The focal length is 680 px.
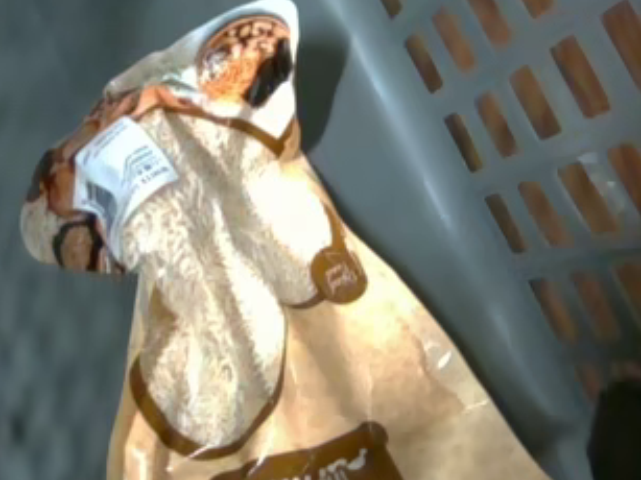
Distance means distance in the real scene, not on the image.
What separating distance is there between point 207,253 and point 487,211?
0.12 metres

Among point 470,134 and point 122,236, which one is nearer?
point 122,236

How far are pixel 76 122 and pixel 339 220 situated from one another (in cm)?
11.6

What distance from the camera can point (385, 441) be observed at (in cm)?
25.9

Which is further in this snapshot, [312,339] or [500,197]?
[500,197]

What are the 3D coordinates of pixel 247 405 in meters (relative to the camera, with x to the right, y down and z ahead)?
(-0.027, 0.059, 0.246)

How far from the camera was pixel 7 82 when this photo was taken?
26.4cm

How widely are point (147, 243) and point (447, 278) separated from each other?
12.9cm

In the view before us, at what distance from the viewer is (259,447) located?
0.808ft

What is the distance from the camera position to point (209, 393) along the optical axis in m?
0.24

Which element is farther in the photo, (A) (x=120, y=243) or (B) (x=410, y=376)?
(B) (x=410, y=376)

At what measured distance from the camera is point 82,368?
259mm

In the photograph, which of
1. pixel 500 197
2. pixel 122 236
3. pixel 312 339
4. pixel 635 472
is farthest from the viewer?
pixel 500 197

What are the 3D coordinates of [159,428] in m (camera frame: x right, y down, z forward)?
(-0.057, 0.067, 0.239)

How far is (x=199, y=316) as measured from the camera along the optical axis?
0.24 metres

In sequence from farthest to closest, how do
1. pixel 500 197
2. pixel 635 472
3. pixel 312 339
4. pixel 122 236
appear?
pixel 500 197 → pixel 312 339 → pixel 122 236 → pixel 635 472

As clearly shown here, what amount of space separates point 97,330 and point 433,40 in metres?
0.17

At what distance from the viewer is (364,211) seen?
0.29 metres

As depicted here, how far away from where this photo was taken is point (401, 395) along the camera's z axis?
0.27 meters

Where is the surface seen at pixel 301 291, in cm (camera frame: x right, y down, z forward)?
(-0.8, 1.9, 26.2)

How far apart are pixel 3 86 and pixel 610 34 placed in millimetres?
223

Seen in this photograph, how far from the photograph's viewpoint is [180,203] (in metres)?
0.24

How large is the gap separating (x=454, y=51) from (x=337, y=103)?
0.06 meters
